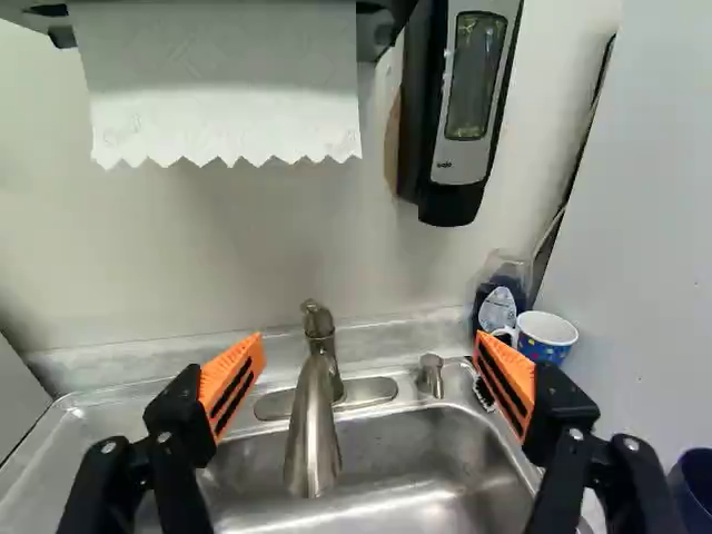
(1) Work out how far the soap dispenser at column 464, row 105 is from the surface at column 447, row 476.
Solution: 63.1 centimeters
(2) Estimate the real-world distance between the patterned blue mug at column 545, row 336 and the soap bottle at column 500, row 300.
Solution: 9.1 centimeters
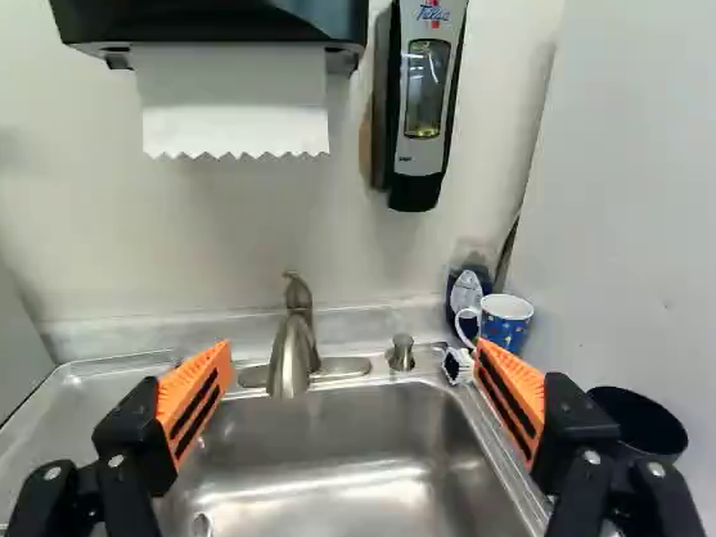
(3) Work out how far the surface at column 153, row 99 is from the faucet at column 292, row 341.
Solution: 30.8 centimeters
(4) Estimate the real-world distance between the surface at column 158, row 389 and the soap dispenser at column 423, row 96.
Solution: 47.8 centimeters
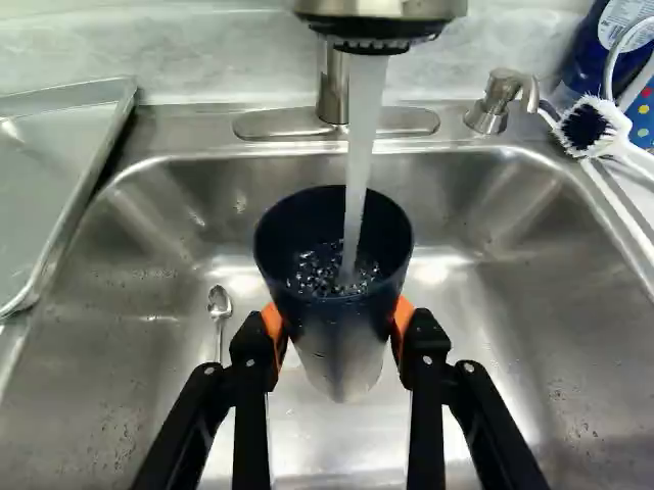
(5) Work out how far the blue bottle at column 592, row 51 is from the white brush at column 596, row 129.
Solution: 12.2 centimeters
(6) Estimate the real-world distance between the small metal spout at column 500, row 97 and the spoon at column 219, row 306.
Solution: 47.8 centimeters
